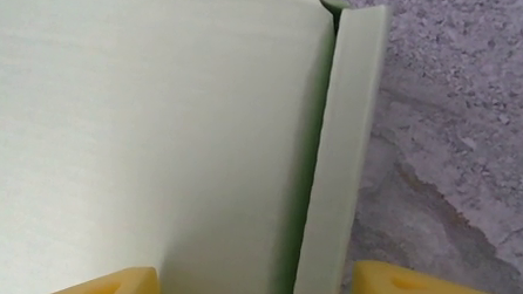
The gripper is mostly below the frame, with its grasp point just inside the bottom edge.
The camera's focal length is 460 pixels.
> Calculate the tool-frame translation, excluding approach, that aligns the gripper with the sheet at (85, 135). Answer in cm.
left 3.7; up 2.4
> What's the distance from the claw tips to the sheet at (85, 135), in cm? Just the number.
4.9
